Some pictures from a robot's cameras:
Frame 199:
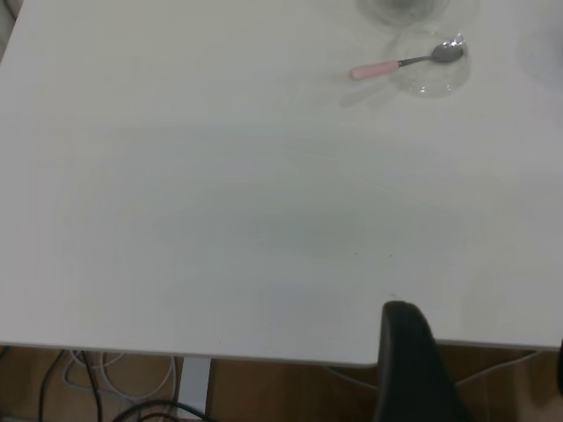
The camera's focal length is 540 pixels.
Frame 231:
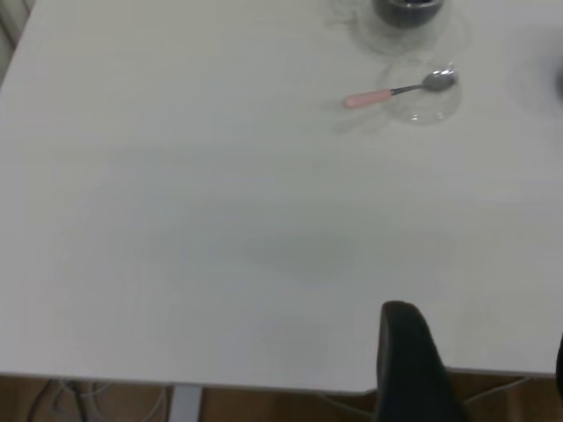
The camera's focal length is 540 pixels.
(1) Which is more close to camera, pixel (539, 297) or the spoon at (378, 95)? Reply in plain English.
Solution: For pixel (539, 297) versus the spoon at (378, 95), closer to the camera is pixel (539, 297).
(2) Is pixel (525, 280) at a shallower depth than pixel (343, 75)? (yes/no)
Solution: Yes.
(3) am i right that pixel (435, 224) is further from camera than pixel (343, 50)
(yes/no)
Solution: No.
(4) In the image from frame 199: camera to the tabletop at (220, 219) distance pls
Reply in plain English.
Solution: Measured from the camera, the tabletop at (220, 219) is 0.498 meters away.
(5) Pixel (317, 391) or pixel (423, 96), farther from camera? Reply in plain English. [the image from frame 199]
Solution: Measured from the camera, the farther of pixel (317, 391) and pixel (423, 96) is pixel (317, 391).
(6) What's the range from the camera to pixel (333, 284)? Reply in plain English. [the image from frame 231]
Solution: The depth of pixel (333, 284) is 0.485 meters.
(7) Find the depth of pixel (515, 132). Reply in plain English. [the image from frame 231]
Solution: As far as I can tell, pixel (515, 132) is 0.561 meters from the camera.
